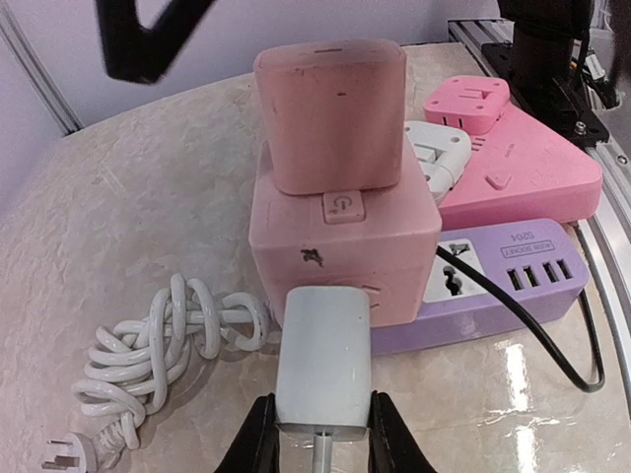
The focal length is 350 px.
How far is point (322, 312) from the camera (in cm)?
9.6
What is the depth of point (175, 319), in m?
0.171
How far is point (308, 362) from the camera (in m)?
0.087
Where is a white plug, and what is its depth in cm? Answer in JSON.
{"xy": [441, 147], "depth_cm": 19.4}
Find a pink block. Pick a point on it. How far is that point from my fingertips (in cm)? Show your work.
Where the fingertips would meet: at (320, 409), depth ≈ 9.4 cm
Pink block: at (333, 94), depth ≈ 8.4 cm
Ahead = object depth - fingertip depth = 8.4 - 9.4 = -1.0 cm
Right of the fingertips ≈ 0.3 cm
Down from the fingertips ≈ -8.7 cm
Straight-line distance = sqrt(ahead^2 + right^2 + down^2) = sqrt((-1.0)^2 + 0.3^2 + (-8.7)^2) = 8.8 cm
